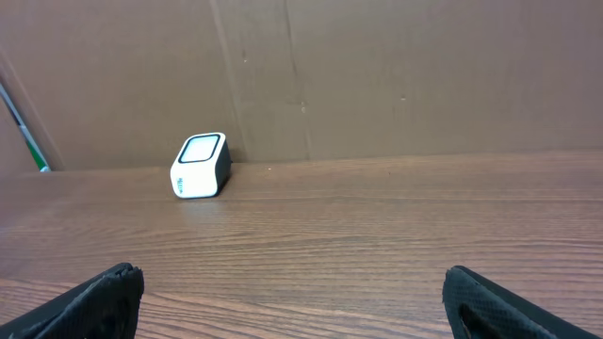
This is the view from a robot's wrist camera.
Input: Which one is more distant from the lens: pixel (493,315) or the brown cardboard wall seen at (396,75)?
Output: brown cardboard wall seen at (396,75)
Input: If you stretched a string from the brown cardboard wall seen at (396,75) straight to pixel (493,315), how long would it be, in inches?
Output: 21.2
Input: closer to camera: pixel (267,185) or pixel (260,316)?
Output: pixel (260,316)
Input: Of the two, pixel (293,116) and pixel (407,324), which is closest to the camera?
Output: pixel (407,324)
